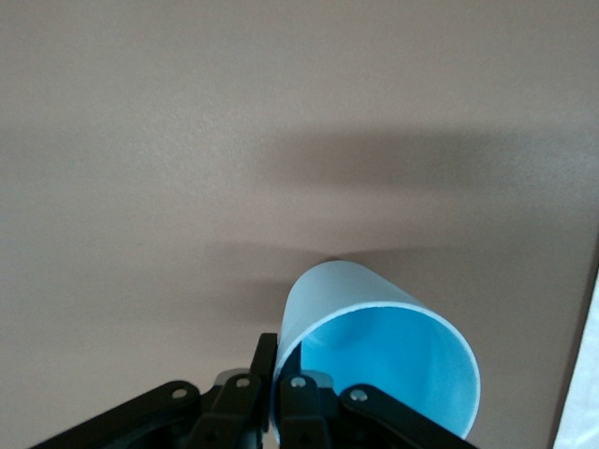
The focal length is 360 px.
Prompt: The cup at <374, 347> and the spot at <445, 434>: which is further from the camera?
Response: the cup at <374, 347>

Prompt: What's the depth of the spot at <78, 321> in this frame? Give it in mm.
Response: about 232 mm

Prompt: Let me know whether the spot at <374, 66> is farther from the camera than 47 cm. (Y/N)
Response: N

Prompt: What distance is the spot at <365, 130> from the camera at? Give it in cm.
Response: about 19.9 cm

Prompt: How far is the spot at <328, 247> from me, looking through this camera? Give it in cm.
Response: about 21.3 cm

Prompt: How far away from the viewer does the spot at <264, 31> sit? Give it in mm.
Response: about 193 mm

